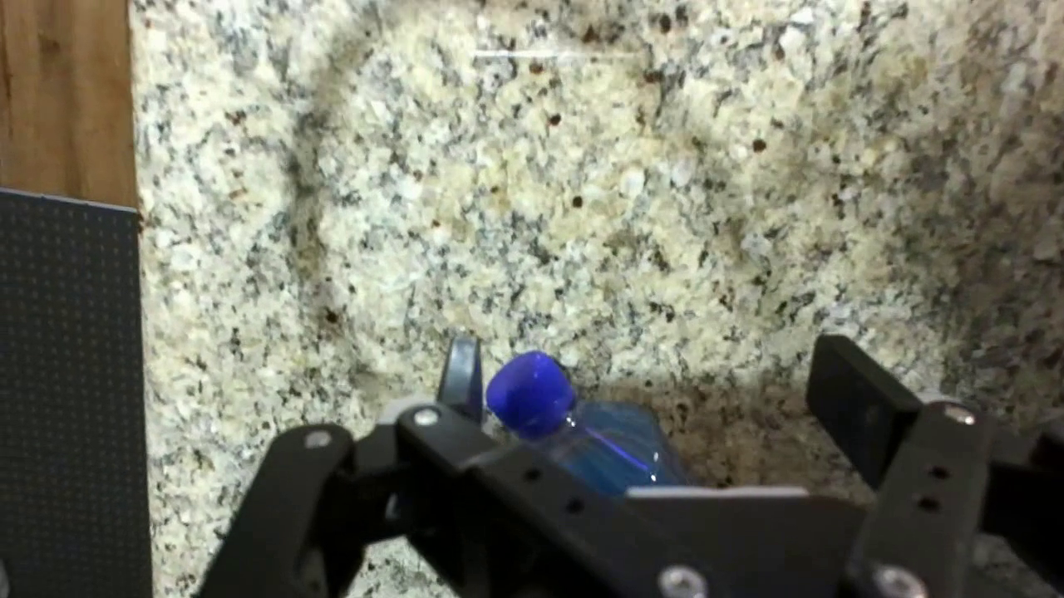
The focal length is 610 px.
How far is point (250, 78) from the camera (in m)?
0.230
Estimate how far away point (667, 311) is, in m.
0.262
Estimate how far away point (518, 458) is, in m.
0.095
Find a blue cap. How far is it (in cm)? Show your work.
Pixel: (532, 394)
Endpoints: (503, 424), (561, 366)
Apparent size = sqrt((561 - 503)^2 + (424 - 366)^2) = 82 px
True size: about 3.1 cm
Depth = focal length * true size / apparent size = 610 * 3.1 / 82 = 23.1 cm
